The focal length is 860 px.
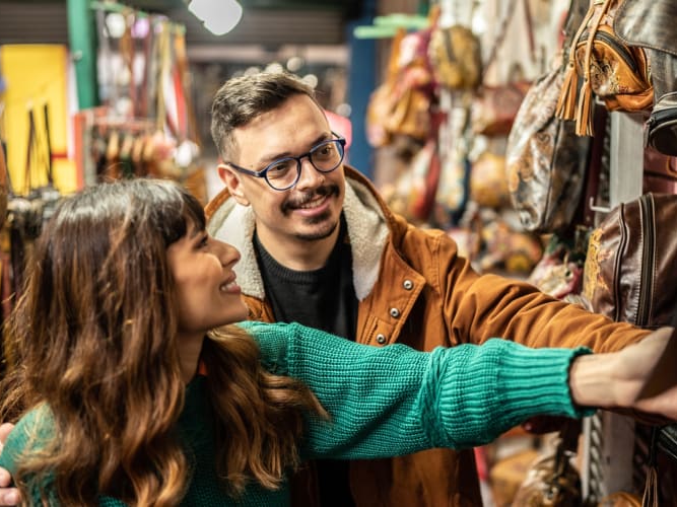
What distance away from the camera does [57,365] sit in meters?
1.35

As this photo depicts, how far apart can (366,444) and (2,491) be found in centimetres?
62

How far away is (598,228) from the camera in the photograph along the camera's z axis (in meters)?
1.81

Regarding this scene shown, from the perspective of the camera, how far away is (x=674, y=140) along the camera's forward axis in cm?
139

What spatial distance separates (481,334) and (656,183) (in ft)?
2.11

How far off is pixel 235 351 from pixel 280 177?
546 millimetres

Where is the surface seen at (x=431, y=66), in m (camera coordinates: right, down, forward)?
(0.49, -0.97, 4.46)

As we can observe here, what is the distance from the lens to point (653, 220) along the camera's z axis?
164 centimetres

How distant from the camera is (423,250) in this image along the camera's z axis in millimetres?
2011

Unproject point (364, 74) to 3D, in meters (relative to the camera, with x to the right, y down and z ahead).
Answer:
(0.24, -1.60, 7.65)

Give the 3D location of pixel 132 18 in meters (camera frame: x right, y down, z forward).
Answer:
(-1.20, -1.37, 5.01)

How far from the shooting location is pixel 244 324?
1.68 m

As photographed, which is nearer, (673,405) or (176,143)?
(673,405)

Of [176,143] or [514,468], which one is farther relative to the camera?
[176,143]

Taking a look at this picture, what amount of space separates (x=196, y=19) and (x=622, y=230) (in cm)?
636

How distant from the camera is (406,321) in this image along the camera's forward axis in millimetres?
1939

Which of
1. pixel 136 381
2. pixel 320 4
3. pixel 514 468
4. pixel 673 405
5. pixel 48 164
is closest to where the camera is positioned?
pixel 673 405

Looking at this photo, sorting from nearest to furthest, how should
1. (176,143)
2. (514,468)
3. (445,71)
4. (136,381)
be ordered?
(136,381) → (514,468) → (445,71) → (176,143)

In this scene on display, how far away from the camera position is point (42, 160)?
3039 millimetres

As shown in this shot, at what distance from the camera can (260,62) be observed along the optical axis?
936 cm

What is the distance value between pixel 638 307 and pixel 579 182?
2.15 ft

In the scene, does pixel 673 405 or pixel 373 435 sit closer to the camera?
pixel 673 405

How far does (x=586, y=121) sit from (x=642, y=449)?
979mm
